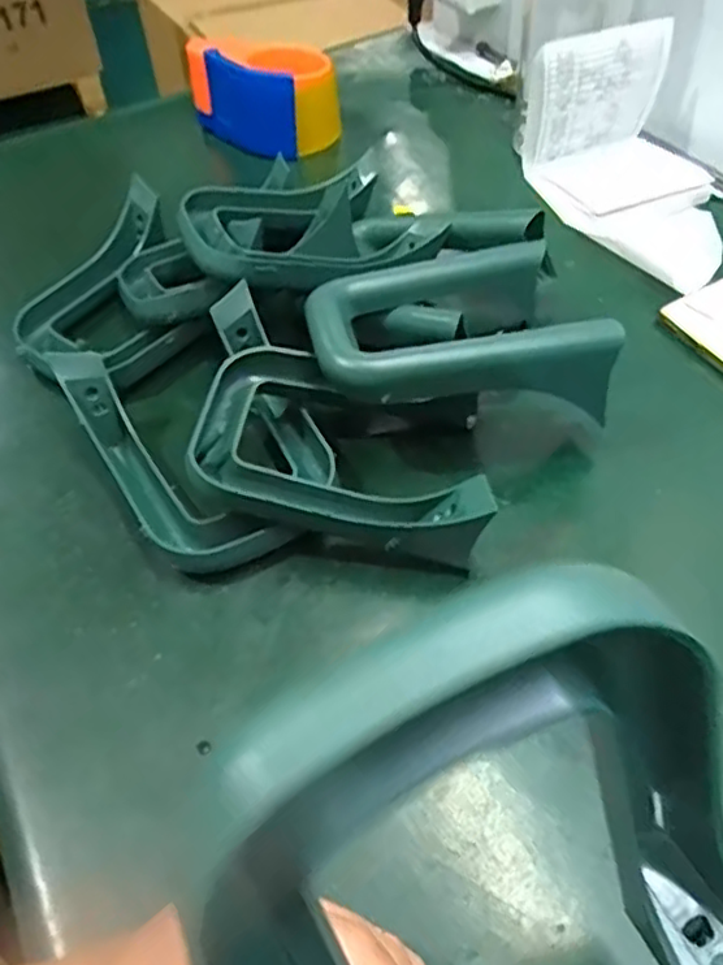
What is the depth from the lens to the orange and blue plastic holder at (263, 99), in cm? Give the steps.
Opposite edges: (192, 97), (339, 97)
True size across the line of sight ≈ 13.6 cm
Size in pixels = 339 − 192 = 147 px
Focal length ≈ 750 px
Depth = focal length × true size / size in pixels = 750 × 13.6 / 147 = 69.4 cm
